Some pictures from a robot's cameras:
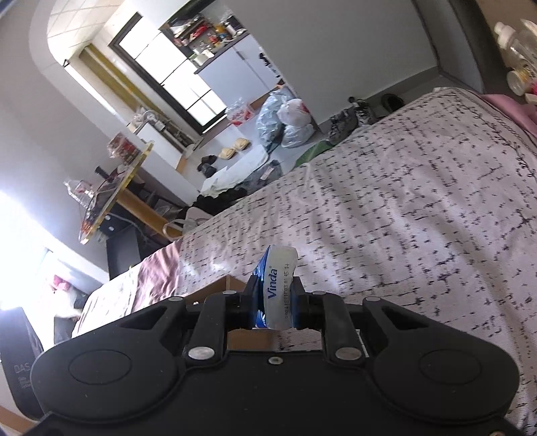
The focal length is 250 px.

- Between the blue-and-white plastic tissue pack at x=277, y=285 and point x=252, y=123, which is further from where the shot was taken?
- That's point x=252, y=123.
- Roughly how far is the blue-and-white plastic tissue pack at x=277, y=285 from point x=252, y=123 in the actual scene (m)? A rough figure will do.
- 2.3 meters
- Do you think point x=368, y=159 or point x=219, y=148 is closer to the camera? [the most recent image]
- The closer one is point x=368, y=159.
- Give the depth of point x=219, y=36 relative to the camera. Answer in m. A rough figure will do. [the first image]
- Somewhere near 2.1 meters.
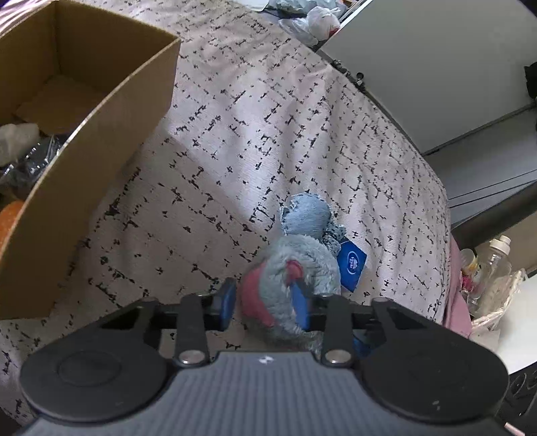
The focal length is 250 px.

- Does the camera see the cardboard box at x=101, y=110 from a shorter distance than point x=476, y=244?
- Yes
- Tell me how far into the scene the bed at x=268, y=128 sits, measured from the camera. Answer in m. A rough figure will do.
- Around 0.3 meters.
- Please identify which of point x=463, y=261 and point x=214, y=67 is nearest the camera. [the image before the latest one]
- point x=463, y=261
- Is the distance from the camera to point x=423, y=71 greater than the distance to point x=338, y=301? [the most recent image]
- Yes
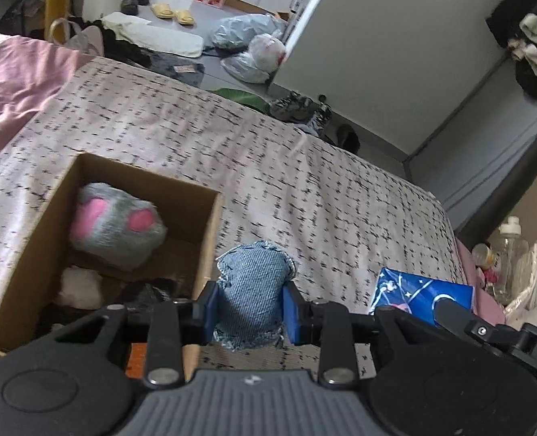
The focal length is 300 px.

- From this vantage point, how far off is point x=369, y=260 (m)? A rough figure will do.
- Looks like 0.4 meters.
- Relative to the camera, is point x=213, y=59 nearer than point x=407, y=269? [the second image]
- Yes
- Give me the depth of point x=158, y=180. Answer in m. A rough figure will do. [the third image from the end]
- It's about 1.6 meters away.
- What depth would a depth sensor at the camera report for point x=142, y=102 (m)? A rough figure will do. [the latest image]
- Somewhere near 0.4 meters.
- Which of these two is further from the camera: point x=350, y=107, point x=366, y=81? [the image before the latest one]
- The farther one is point x=366, y=81.
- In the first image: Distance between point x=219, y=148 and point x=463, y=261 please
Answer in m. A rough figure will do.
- Best guess: 2.5 meters.
